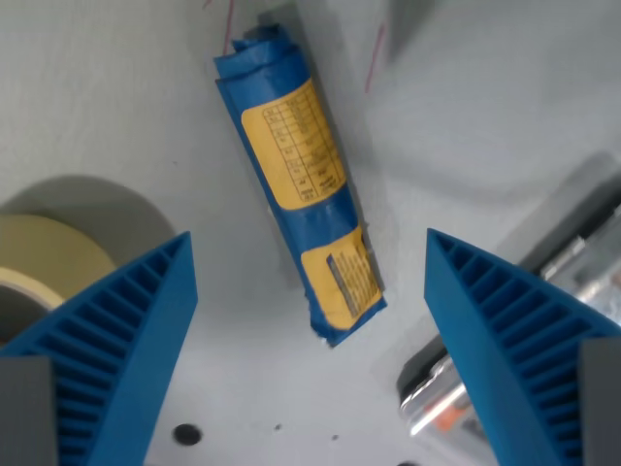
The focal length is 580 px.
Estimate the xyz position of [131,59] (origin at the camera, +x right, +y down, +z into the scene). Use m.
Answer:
(-0.080, -0.079, 0.259)

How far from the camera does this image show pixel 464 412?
326 mm

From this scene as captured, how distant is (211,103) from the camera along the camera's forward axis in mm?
268

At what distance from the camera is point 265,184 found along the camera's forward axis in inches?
10.33

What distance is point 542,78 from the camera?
266mm

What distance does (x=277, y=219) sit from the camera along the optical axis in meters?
0.277

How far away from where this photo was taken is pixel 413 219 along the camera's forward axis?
29.6 cm

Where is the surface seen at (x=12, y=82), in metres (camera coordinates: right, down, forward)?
(-0.133, -0.070, 0.262)

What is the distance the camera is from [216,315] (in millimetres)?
318

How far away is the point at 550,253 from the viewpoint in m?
0.305

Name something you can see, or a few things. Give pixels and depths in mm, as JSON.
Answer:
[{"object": "pale table", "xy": [115, 108], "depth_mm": 268}, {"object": "shiny case", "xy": [592, 269], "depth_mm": 290}, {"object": "blue bag", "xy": [298, 184], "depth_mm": 255}]

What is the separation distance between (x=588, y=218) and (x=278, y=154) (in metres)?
0.162

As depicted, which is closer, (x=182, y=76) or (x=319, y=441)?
(x=182, y=76)

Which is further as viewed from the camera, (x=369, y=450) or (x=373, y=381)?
(x=369, y=450)

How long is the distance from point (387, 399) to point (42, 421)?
0.280 metres

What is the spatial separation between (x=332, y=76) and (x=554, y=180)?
0.394 ft

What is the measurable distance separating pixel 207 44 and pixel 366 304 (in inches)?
5.58
